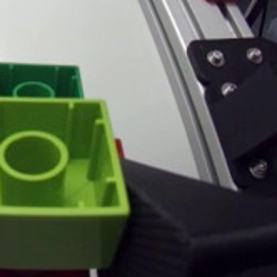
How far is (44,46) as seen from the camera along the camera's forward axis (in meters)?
0.299

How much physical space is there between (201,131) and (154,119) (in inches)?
1.54

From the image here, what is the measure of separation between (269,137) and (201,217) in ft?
0.595

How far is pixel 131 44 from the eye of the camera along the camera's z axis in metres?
0.325

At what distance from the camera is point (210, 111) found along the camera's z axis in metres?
0.262

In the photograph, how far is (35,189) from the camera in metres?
0.070

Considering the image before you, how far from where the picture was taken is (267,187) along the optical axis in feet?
0.801

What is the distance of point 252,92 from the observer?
233 mm

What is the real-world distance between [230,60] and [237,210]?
24.2 cm

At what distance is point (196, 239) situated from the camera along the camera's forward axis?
0.157ft

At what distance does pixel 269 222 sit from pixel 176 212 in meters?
0.015

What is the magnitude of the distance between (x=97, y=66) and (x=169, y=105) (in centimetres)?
6.7

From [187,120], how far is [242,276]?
0.252 metres

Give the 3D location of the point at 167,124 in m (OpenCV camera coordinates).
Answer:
(0.023, -0.011, 0.299)

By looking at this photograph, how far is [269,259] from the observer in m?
0.049

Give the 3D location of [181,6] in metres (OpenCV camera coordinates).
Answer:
(0.040, -0.111, 0.315)

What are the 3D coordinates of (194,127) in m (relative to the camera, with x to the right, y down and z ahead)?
(0.043, -0.007, 0.287)

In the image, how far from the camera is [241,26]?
318 millimetres
